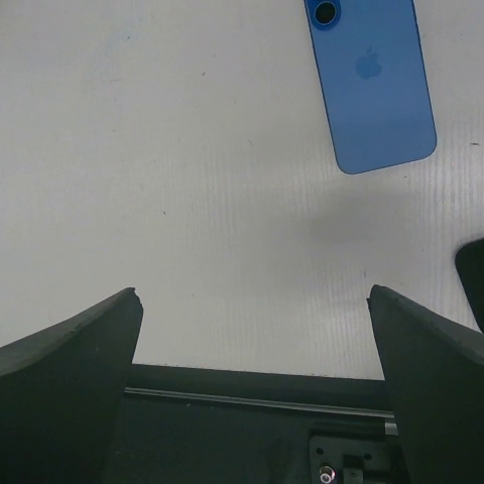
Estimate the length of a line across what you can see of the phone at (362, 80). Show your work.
Real size ≈ 7.0 cm
Endpoints: (322, 88), (424, 69)
Apparent size = √((424 − 322)² + (88 − 69)²) = 104 px
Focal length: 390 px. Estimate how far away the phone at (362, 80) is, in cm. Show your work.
Depth = focal length × real size ÷ apparent size = 390 × 7.0 ÷ 104 = 26.2 cm
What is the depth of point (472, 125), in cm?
26.9
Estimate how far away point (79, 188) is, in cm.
37.4
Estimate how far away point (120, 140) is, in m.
0.352
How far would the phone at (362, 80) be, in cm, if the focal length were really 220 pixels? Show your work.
Depth = focal length × real size ÷ apparent size = 220 × 7.0 ÷ 104 = 14.8 cm
